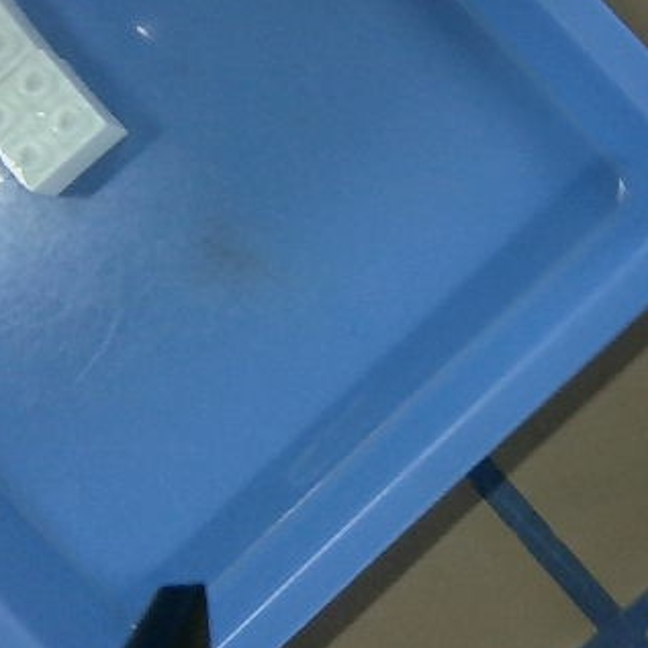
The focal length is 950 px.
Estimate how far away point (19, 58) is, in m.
0.306
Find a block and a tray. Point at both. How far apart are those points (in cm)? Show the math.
Block: pixel (39, 117), depth ≈ 30.8 cm
Tray: pixel (403, 178), depth ≈ 32.0 cm
Offset across the image ≈ 11.9 cm
Depth offset = 32.0 − 30.8 = 1.2 cm
Distance = √(offset across the image² + depth offset²) = √(11.9² + 1.2²) = 12.0 cm
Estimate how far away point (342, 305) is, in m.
0.322
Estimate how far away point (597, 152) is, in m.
0.313
